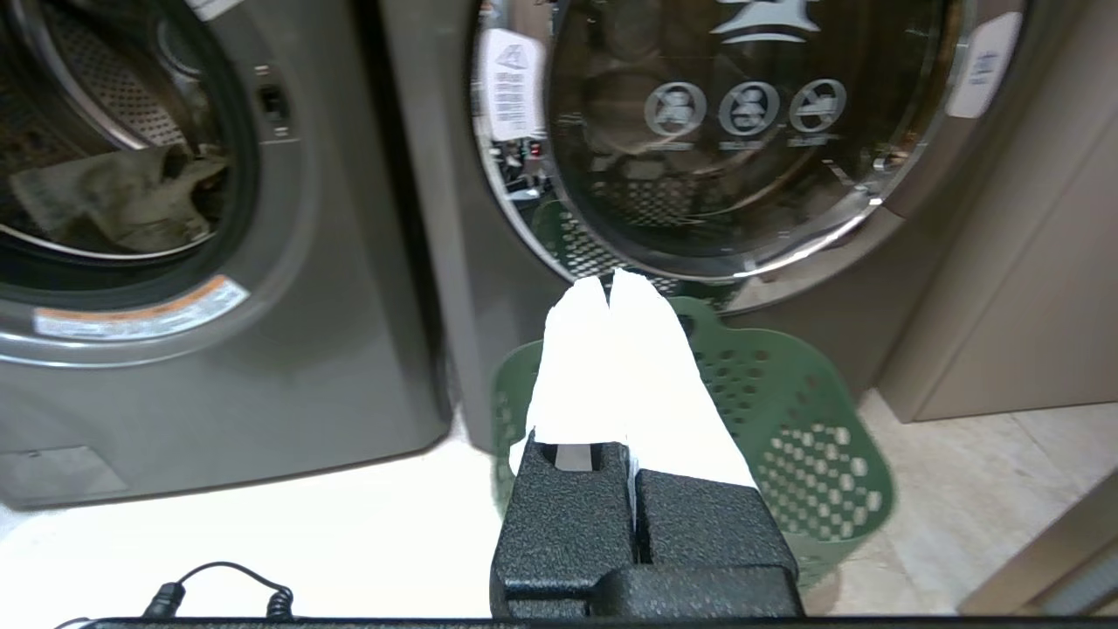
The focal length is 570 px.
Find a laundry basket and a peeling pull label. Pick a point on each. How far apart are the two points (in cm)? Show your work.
Laundry basket: at (770, 378), depth ≈ 70.9 cm
Peeling pull label: at (510, 51), depth ≈ 49.7 cm
Difference across the image ≈ 43.7 cm
Depth difference = 70.9 - 49.7 = 21.2 cm
Straight-line distance = √(difference across the image² + depth difference²) = √(43.7² + 21.2²) = 48.6 cm
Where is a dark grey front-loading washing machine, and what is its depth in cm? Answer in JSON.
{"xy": [219, 346], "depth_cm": 68.7}
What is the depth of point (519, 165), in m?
0.567
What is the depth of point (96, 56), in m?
0.929
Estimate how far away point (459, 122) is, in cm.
54.5
